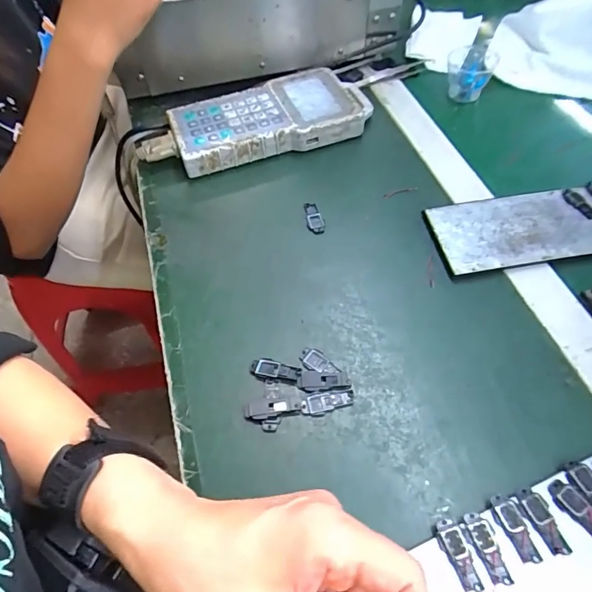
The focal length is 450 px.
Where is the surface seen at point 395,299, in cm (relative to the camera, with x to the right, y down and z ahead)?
(8.6, 0.3, 38.6)

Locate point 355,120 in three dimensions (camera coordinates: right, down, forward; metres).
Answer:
(0.064, -0.190, 0.484)

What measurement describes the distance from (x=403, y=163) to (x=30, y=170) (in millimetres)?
400

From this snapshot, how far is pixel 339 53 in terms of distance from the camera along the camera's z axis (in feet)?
1.820

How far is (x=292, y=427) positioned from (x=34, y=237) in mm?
389

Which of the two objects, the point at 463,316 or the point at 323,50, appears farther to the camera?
the point at 323,50

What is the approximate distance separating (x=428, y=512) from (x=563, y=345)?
0.569 ft

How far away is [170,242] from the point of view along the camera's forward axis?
17.16 inches

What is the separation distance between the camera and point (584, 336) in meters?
0.355

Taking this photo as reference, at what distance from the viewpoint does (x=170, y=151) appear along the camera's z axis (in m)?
0.478

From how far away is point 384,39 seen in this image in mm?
557

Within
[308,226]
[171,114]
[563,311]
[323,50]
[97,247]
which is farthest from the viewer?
[97,247]

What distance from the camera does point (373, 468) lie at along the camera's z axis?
310 millimetres

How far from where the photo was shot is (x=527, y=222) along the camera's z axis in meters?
0.415

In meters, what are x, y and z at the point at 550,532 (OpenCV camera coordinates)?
(0.156, 0.145, 0.274)

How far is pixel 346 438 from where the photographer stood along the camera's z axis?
32.1 cm

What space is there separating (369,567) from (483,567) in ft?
0.424

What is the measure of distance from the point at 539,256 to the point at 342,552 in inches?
12.74

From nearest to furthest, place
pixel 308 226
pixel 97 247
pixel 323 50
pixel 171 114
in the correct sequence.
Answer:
pixel 308 226 → pixel 171 114 → pixel 323 50 → pixel 97 247

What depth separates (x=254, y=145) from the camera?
47.5cm

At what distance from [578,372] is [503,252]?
0.117 m

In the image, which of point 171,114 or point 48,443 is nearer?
point 48,443

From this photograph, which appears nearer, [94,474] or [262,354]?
[94,474]
